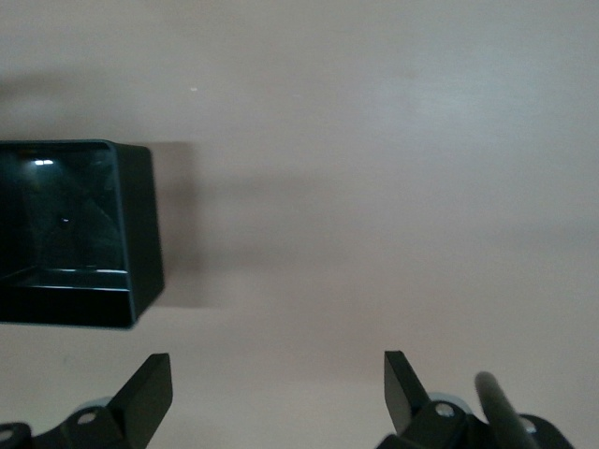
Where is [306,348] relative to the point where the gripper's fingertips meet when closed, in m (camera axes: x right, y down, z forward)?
(0.018, 0.129, 0.393)

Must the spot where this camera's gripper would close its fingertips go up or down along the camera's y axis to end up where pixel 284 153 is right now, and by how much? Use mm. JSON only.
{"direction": "up", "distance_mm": 158}

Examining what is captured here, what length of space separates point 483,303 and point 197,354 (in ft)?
1.46

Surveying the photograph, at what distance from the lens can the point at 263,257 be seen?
53.4 centimetres

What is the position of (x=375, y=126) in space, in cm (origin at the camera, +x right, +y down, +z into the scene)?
(9.7, -13.0, 47.4)

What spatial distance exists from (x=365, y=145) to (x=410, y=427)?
0.42 metres

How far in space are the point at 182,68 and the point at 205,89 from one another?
4.2cm

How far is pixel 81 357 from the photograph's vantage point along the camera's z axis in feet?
2.02

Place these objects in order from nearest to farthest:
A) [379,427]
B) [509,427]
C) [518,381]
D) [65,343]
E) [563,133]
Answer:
[509,427] < [563,133] < [518,381] < [379,427] < [65,343]

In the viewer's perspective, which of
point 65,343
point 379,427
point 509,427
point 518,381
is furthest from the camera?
point 65,343

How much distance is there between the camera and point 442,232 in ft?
1.62

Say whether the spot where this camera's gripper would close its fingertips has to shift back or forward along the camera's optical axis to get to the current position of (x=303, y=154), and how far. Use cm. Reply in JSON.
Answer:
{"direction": "forward", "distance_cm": 32.9}

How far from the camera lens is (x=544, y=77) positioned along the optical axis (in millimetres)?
437

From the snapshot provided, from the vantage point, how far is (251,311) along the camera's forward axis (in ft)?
1.82

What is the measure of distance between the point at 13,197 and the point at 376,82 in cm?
54.8

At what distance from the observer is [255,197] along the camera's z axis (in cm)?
51.5

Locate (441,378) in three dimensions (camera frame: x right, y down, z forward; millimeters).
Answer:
(210, 229, 541)

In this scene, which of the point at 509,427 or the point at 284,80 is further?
the point at 284,80

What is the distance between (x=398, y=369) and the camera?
0.13 meters

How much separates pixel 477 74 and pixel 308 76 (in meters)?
0.21

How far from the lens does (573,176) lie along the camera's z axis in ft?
1.50

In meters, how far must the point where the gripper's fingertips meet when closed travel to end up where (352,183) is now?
0.36

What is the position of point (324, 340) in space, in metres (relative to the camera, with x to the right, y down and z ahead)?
(0.034, 0.174, 0.551)

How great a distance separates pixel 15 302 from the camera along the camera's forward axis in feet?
1.65

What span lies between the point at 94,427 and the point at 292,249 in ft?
1.41

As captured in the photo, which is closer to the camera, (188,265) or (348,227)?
(348,227)

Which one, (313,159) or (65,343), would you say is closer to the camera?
(313,159)
